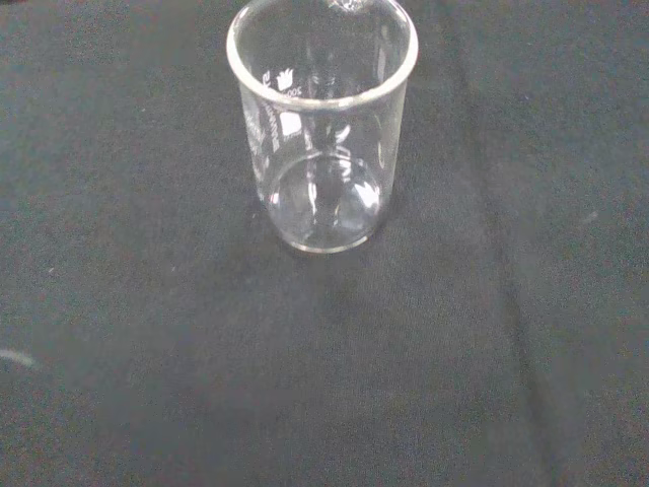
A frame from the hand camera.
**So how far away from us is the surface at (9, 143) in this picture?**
About 336 millimetres from the camera.

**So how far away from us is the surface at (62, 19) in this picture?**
About 389 millimetres from the camera.

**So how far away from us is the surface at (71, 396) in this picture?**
About 260 millimetres from the camera.

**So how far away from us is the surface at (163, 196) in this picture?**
About 315 millimetres from the camera.

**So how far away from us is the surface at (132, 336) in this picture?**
About 274 millimetres from the camera.

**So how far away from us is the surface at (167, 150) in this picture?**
About 332 millimetres from the camera.

